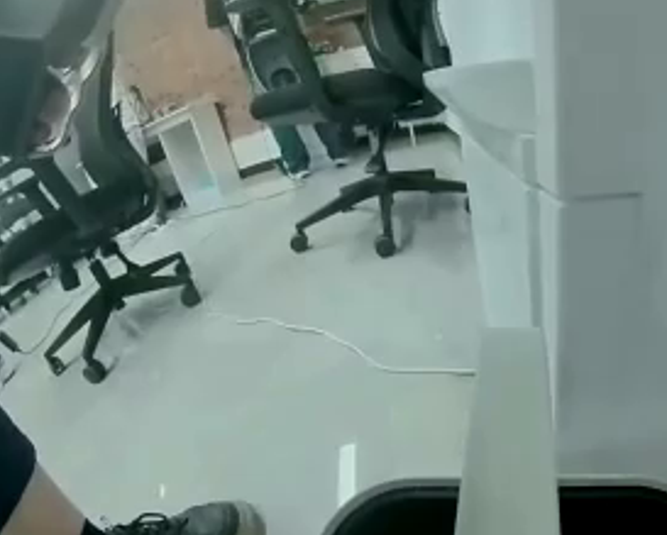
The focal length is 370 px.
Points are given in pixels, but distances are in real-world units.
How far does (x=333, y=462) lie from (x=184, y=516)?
0.24 metres

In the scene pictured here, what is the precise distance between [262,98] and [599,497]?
4.246 feet

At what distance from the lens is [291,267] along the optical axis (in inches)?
51.45

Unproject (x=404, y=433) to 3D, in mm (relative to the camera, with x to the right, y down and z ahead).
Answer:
(100, 265, 555)

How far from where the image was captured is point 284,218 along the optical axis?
1852mm

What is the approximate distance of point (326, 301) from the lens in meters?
1.03

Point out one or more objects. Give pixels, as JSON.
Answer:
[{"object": "handle", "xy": [506, 521]}]

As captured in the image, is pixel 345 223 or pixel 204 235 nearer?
pixel 345 223

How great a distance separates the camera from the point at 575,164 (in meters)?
0.13

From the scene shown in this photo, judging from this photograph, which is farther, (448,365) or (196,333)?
(196,333)

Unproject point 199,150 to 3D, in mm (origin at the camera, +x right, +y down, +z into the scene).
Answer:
(-1105, -944, 3261)

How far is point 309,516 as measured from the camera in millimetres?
487

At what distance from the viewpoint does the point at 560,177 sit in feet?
0.44

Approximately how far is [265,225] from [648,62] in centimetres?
179.7

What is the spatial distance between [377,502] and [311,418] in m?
0.46

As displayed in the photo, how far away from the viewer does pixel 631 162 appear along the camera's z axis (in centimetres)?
12.3

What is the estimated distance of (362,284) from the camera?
1043 mm
